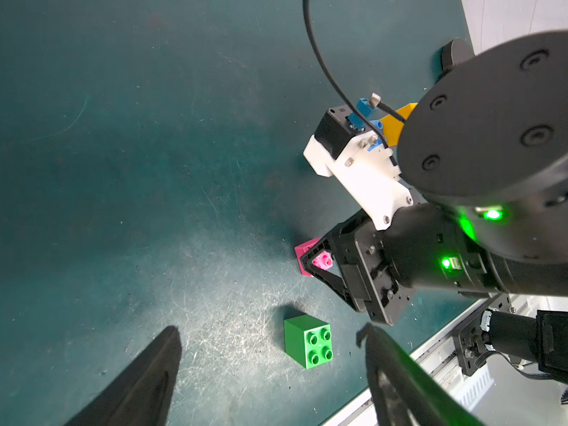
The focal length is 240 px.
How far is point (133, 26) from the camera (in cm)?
21.9
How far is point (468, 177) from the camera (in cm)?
8.6
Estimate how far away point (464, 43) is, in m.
0.49
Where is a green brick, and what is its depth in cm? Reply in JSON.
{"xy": [307, 332], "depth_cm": 22.1}
